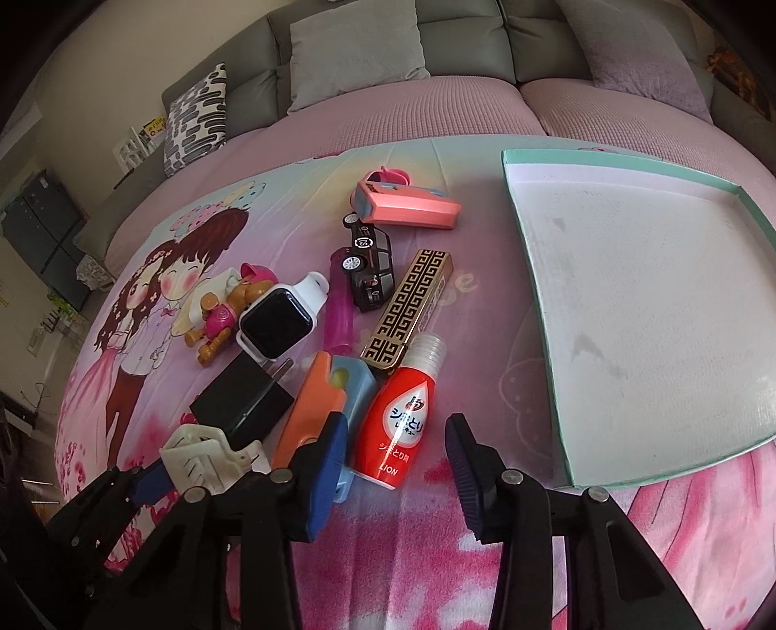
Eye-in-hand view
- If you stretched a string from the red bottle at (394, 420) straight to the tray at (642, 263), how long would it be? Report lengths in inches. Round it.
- Approx. 7 in.
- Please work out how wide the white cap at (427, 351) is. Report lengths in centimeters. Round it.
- Approx. 2 cm.
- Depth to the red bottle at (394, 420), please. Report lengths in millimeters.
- Approx. 120 mm.
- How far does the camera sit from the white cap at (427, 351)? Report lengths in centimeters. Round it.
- Approx. 14 cm.
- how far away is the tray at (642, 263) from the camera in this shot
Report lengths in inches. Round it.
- Approx. 5 in.
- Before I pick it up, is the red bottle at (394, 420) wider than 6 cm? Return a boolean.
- False
